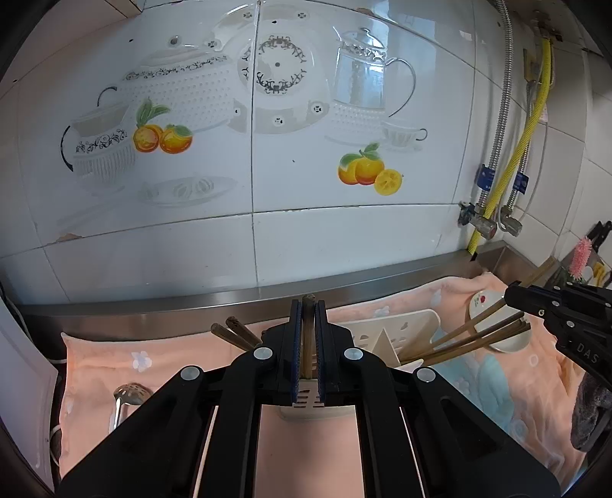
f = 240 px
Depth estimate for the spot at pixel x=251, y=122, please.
20.6cm.
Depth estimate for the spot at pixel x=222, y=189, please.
23.4cm.
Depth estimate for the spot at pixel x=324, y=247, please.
32.0cm.
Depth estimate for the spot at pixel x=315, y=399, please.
21.5cm.
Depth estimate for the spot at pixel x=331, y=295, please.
33.7cm.
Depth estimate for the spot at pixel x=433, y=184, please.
32.0cm.
